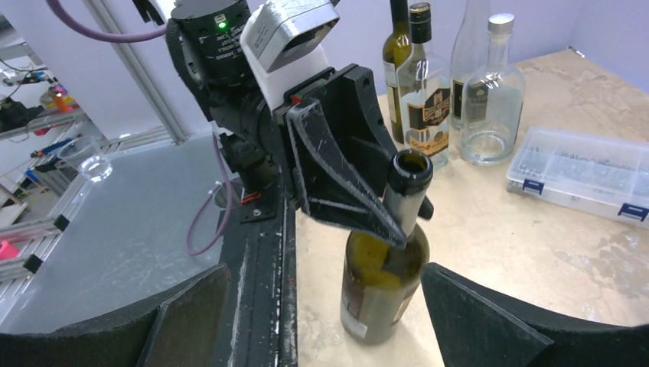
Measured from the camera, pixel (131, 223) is 69.5 cm away.
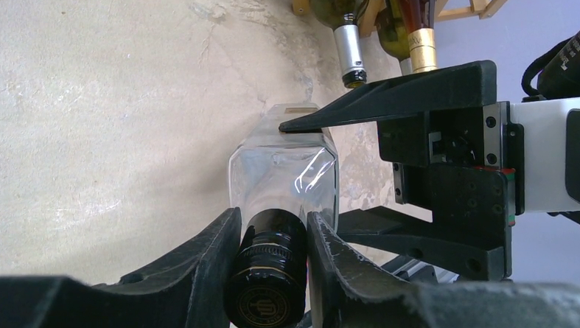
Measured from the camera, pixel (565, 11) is 52.9 cm away.
